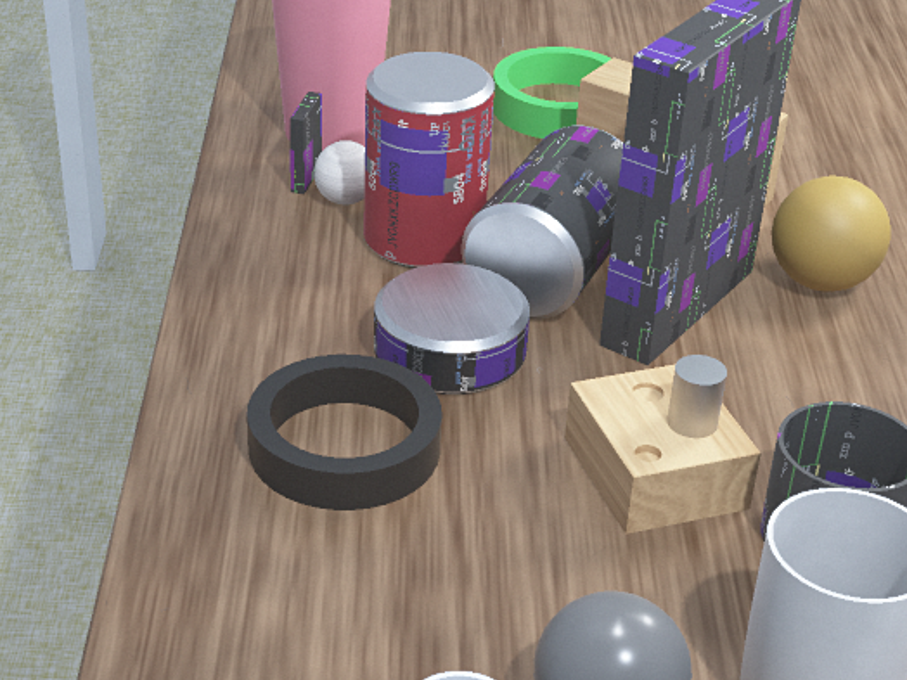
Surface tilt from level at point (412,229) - 90 deg
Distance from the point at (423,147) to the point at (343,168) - 9.7 cm
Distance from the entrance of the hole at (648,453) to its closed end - 0.5 cm
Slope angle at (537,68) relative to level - 90 deg
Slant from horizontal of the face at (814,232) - 63 deg
